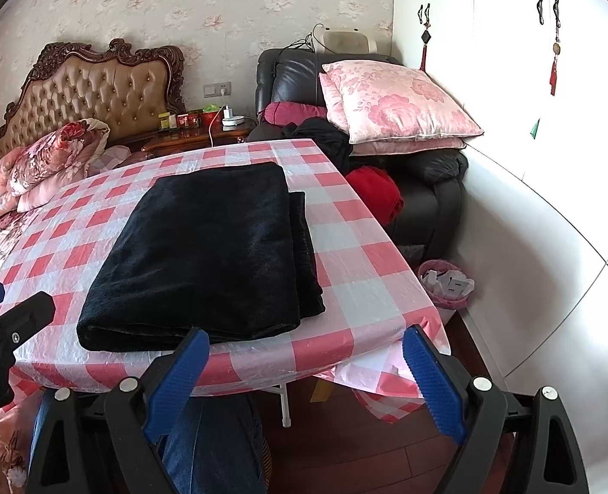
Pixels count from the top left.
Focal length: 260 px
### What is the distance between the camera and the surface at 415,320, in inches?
10.0 in.

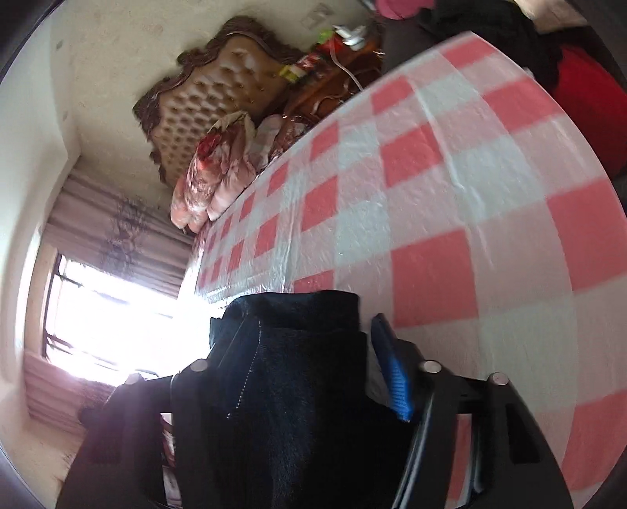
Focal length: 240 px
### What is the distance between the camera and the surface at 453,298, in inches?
4.8 in.

